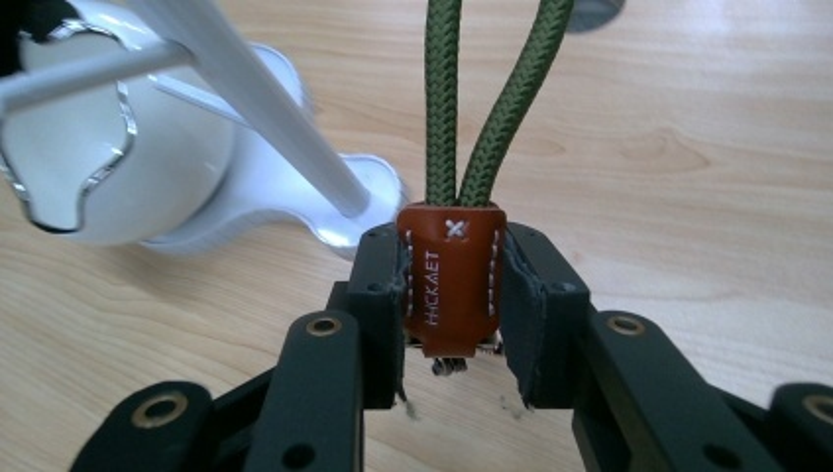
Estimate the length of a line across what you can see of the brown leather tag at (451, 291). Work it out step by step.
Real span ≈ 3.3 cm
Opposite edges: (451, 207), (451, 356)
Apparent span = 356 - 207 = 149 px
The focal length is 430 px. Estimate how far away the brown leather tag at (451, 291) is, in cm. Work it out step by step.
Depth = focal length × real span / apparent span = 430 × 3.3 / 149 = 9.5 cm
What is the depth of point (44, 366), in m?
0.285
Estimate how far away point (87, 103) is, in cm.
27.6
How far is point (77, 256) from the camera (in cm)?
31.6
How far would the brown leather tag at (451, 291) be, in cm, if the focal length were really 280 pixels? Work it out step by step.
Depth = focal length × real span / apparent span = 280 × 3.3 / 149 = 6.2 cm
